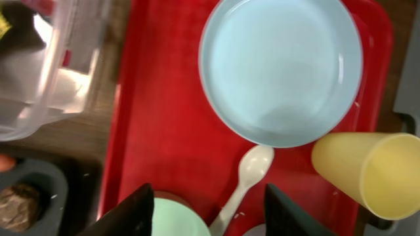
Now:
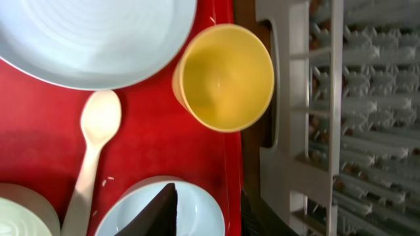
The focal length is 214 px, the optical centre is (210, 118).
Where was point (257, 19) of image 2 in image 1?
[395, 111]
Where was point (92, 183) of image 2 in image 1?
[232, 215]
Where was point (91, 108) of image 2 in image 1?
[251, 157]
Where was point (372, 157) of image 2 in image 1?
out of view
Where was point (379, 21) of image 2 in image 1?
out of view
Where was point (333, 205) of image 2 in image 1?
out of view
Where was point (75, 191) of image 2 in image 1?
[219, 216]
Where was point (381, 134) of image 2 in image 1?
out of view
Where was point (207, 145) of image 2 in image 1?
[322, 208]
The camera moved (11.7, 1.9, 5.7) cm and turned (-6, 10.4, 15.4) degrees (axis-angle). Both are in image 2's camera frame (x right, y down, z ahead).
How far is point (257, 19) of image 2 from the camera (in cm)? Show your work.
Same point in image 1: (395, 111)
Lens distortion: small
With the camera's turn undone = (395, 111) rotated by (6, -10.4, -15.4) degrees = (329, 52)
Disparity in x = 329 - 257 = 72 px
Pixels from centre = 329 - 210 = 119 px
Depth = (focal length × move right - pixels from centre × move ahead) / disparity = (214 × 11.7 - 119 × 5.7) / 72 = (2503.8 - 678.3) / 72 = 1825.5 / 72 = 25.4 cm
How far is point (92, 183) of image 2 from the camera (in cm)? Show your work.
Same point in image 1: (232, 215)
Lens distortion: small
With the camera's turn undone = (232, 215) rotated by (6, -10.4, -15.4) degrees = (214, 185)
Disparity in x = 214 - 92 = 122 px
Pixels from centre = 214 - 210 = 4 px
Depth = (focal length × move right - pixels from centre × move ahead) / disparity = (214 × 11.7 - 4 × 5.7) / 122 = (2503.8 - 22.8) / 122 = 2481 / 122 = 20.3 cm
